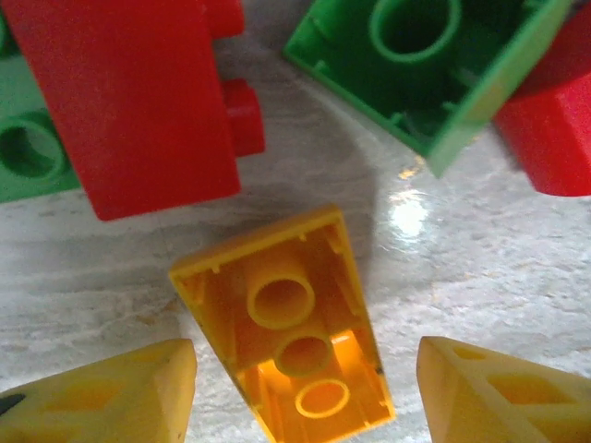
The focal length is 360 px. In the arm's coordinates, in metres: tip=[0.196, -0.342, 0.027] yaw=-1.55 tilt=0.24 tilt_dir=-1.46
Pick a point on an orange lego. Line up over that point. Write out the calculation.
Orange lego: pixel (286, 318)
Going straight down, the gripper lands at: (305, 358)
Offset right in the image ~ -0.007 m
Offset up in the image ~ 0.021 m
Image right, in the arm's axes = (cos(yaw), sin(yaw)) = (cos(-1.55), sin(-1.55)) = (0.021, -1.000)
Image up, in the arm's axes = (-sin(yaw), cos(yaw)) = (1.000, 0.021)
Move = offset right * image right + offset up * image up = -0.007 * (0.021, -1.000) + 0.021 * (1.000, 0.021) = (0.021, 0.007) m
Target = tip + move = (0.196, -0.342) + (0.021, 0.007) = (0.217, -0.335) m
Distance to move = sqrt(0.021**2 + 0.007**2) = 0.022 m
Already lined up (within 0.02 m)? 0.022 >= 0.02, so no
